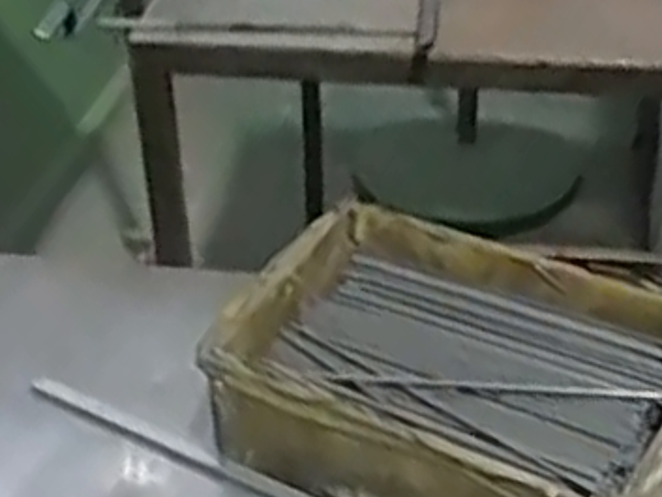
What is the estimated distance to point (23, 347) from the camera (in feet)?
2.390

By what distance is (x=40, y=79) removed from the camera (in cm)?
196.9

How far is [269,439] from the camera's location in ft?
2.053

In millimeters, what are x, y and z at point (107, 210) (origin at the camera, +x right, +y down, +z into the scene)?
(-388, -64, 2118)

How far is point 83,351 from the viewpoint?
0.732 metres

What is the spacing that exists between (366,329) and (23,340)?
219mm

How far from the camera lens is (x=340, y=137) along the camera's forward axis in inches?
81.79

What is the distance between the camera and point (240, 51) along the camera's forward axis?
2.897 feet

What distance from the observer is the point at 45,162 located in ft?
6.776

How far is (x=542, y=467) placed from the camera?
58.1 centimetres

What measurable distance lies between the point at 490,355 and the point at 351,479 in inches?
4.13

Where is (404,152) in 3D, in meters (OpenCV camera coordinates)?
(0.130, -0.168, 2.137)

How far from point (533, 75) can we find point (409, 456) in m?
0.401

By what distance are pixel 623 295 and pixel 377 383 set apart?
0.147 meters

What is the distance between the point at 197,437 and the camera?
2.195 feet

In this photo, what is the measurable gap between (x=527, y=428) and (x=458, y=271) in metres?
0.149

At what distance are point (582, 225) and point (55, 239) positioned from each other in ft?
3.037

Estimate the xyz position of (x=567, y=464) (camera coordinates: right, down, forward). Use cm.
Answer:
(11.8, 10.7, 58.5)
